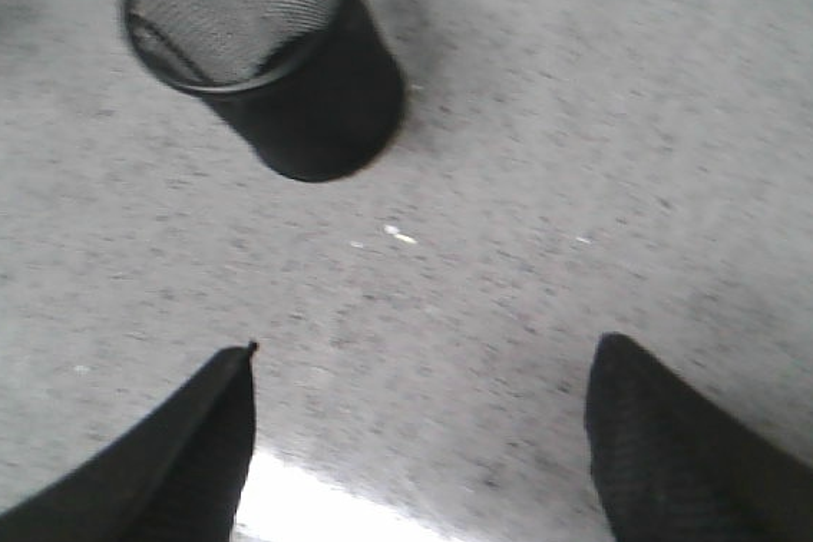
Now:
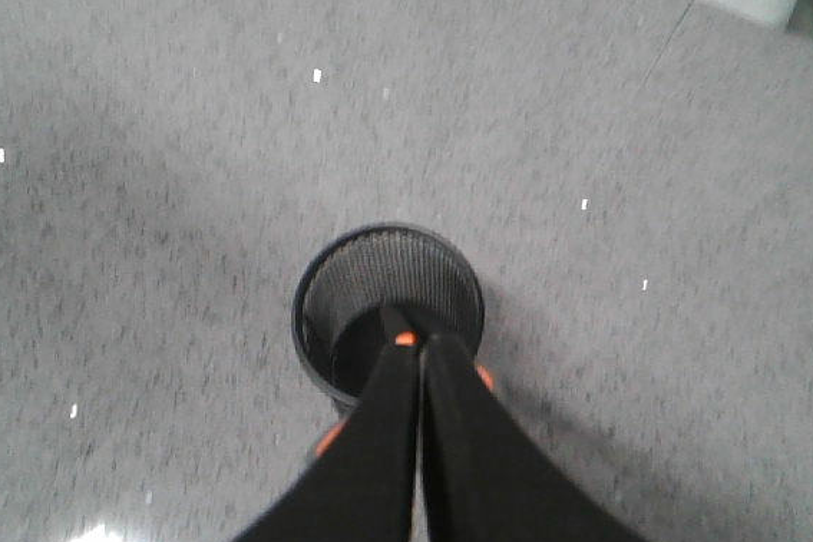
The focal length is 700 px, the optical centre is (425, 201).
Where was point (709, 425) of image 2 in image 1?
[694, 62]
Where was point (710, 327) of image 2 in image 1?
out of view
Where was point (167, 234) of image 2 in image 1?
[35, 41]
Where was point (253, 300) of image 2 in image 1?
[142, 81]
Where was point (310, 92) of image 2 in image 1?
out of view
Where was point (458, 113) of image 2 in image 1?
out of view
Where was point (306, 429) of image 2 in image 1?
[229, 194]
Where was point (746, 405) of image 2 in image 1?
[737, 28]
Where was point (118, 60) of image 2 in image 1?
out of view
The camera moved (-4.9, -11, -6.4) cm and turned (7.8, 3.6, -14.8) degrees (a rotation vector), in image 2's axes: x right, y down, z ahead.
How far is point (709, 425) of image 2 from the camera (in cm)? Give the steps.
Same point in image 1: (694, 62)
Lens distortion: small
Corrected for the turn = (694, 62) rotated by (-7.8, -3.6, 14.8) degrees = (656, 225)
Disparity in y = 225 − 425 = -200 px
Pixels from centre = 225 − 201 = 24 px
Depth = (focal length × move down − pixels from centre × move ahead) ÷ disparity = (700 × (-11) − 24 × (-6.4)) ÷ (-200) = (-7700 − (-153.6)) ÷ (-200) = -7546.4 ÷ (-200) = 37.7 cm
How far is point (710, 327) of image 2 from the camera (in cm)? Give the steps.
Same point in image 1: out of view, so can't triangulate
Estimated depth ≈ 41.3 cm
